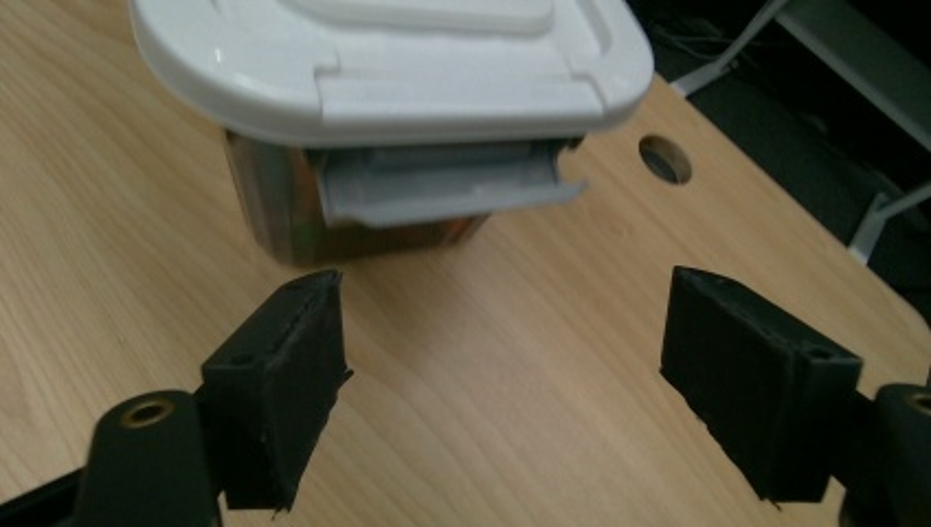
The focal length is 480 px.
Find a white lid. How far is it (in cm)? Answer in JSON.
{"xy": [319, 73], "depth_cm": 12.4}
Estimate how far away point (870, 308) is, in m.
0.370
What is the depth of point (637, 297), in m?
0.298
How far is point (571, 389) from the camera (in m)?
0.255
